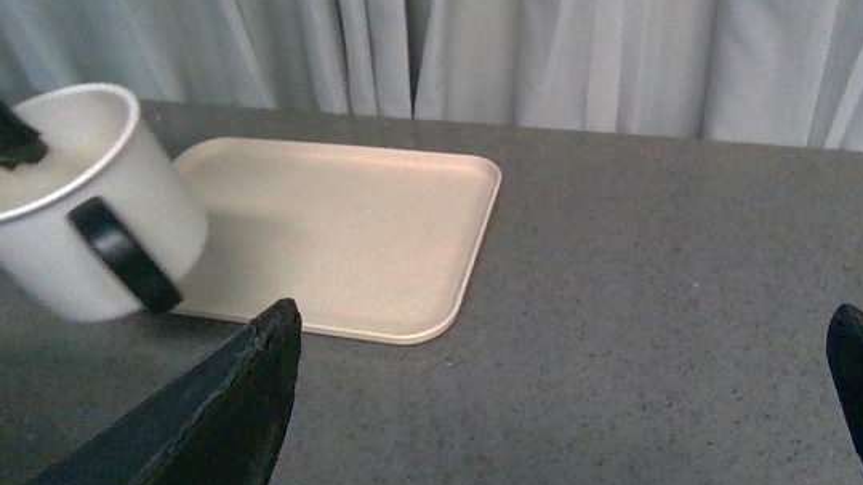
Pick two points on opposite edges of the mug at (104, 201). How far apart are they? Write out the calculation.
True size: about 13.5 cm
Endpoints: (104, 84), (104, 319)
Size in the image = 319 - 84 = 235 px
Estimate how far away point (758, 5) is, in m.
0.55
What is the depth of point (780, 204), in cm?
55.1
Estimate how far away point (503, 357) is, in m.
0.41
